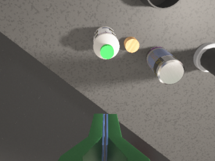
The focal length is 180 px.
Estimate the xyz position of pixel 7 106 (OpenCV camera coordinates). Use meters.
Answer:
(-0.768, 0.199, 1.352)

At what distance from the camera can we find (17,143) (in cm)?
152.3

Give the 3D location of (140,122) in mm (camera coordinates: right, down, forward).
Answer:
(120, 149, 649)

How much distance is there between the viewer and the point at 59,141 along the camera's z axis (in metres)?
1.535

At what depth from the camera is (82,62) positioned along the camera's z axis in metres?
0.532

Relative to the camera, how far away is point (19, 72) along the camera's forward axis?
4.032 feet

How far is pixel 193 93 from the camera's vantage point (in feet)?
1.981

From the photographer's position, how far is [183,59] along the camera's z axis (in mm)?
546

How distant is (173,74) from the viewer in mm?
429

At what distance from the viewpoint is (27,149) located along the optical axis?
156.2 cm

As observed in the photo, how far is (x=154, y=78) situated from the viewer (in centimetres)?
57.1

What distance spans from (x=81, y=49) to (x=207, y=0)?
36.9 centimetres

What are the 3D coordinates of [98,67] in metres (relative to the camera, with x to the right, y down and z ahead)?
(-0.030, -0.042, 0.542)
